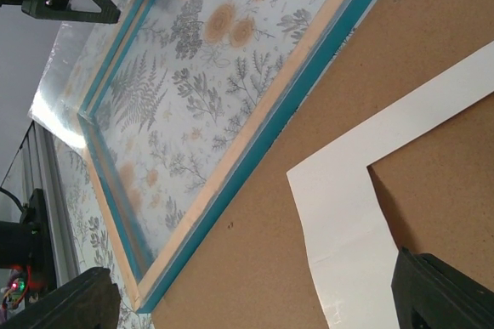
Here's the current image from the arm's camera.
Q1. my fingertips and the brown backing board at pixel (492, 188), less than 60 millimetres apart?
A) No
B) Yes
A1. A

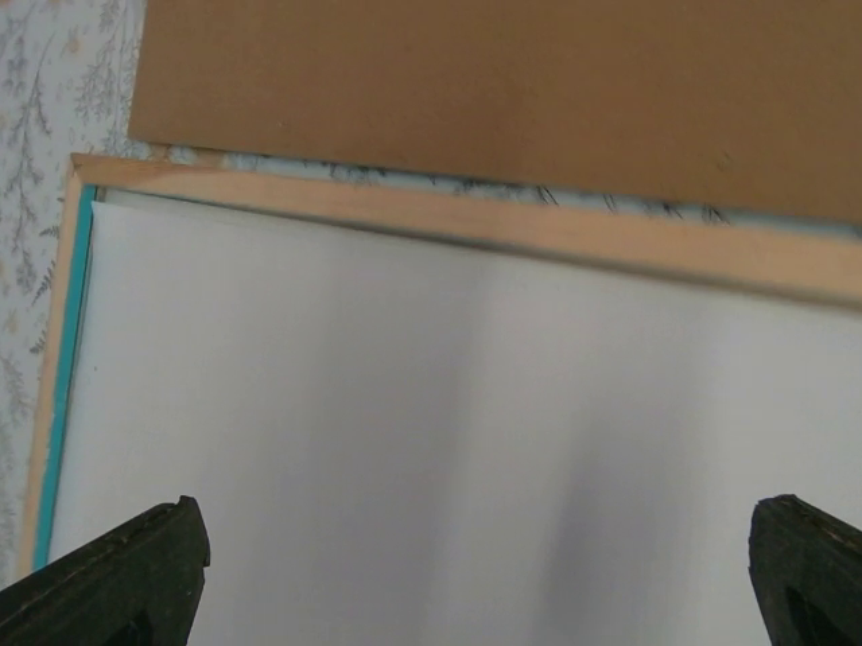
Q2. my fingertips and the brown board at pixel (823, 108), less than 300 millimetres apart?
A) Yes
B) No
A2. A

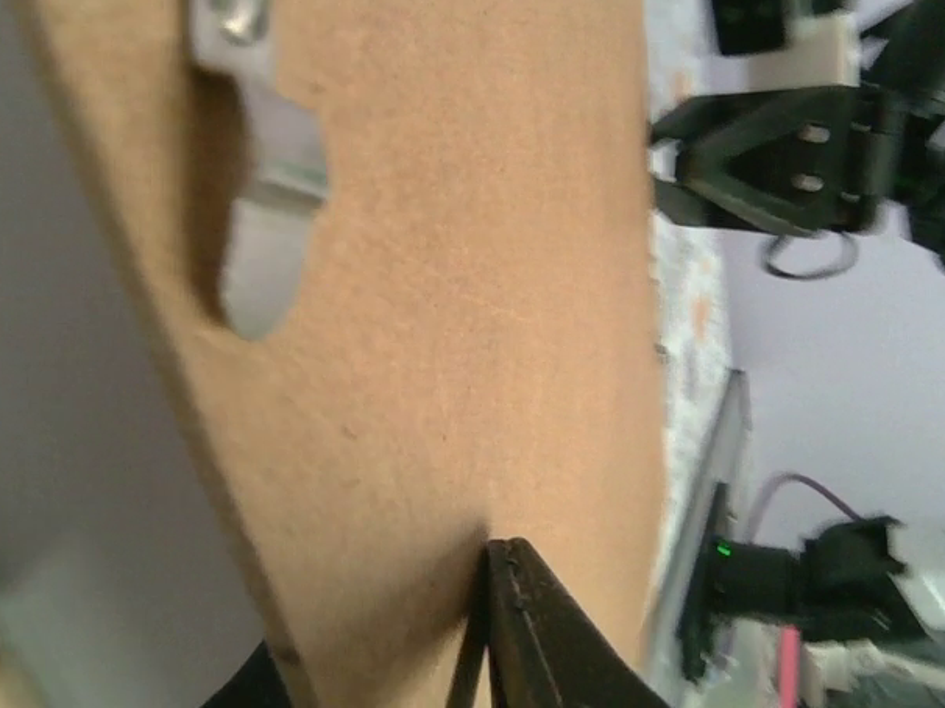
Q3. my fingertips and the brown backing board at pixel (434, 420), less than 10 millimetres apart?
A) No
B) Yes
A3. A

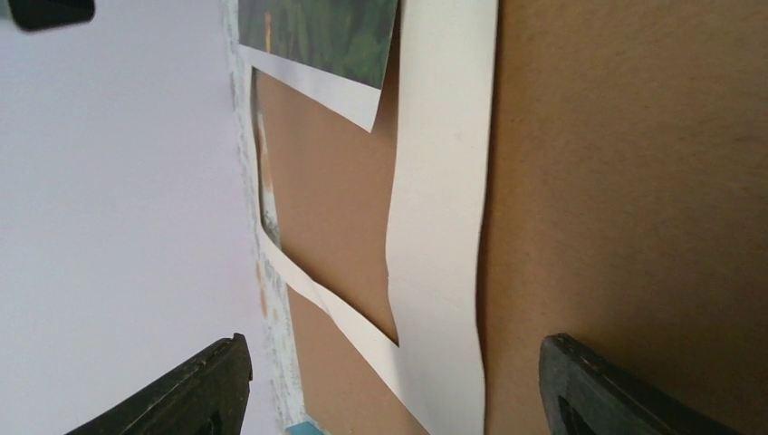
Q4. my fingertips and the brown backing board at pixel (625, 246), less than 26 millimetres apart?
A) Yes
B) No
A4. B

